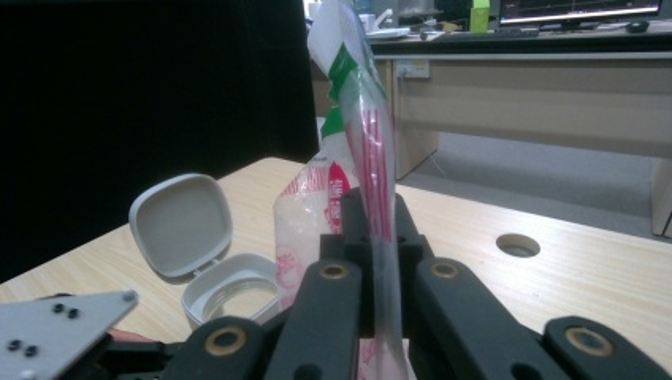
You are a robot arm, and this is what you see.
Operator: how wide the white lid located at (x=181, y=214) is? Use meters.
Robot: 0.074 m
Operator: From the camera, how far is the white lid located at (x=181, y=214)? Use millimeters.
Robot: 269 mm
